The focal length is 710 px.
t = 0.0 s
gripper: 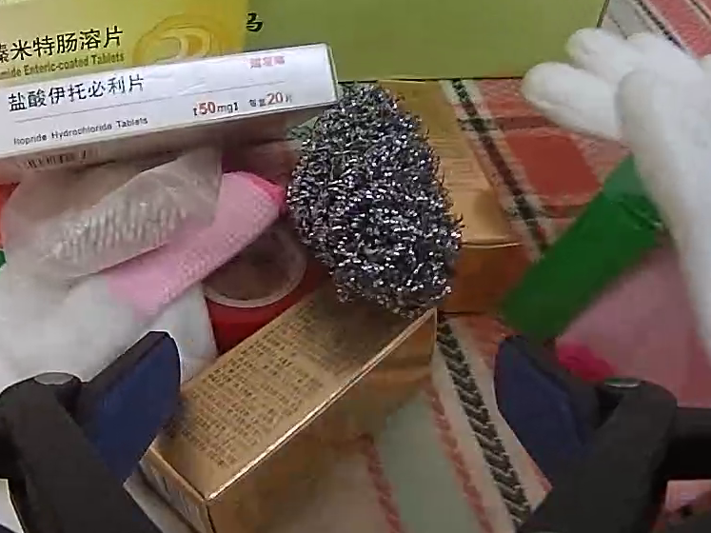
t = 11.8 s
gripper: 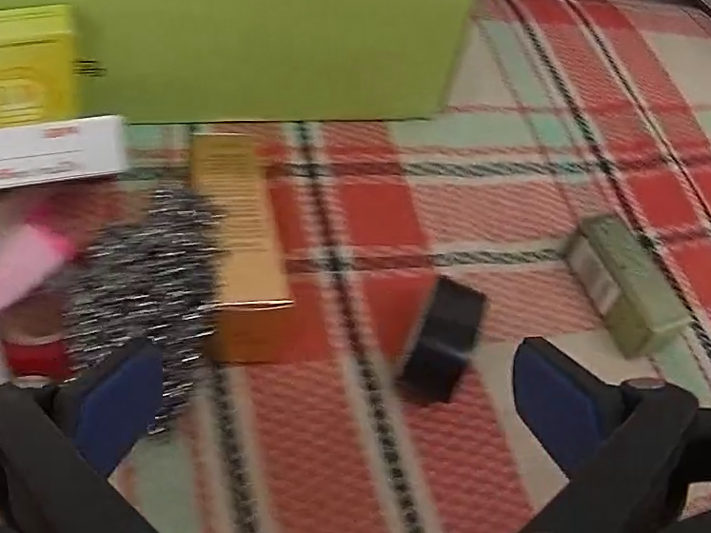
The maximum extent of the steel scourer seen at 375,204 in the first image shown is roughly 6 centimetres.
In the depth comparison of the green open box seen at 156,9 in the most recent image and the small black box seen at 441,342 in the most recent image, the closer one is the small black box.
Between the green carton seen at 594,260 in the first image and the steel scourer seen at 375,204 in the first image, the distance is 7 centimetres.
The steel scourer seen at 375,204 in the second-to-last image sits 18 centimetres from the camera.
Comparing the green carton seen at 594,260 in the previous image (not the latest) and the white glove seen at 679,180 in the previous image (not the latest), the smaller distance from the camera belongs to the white glove.
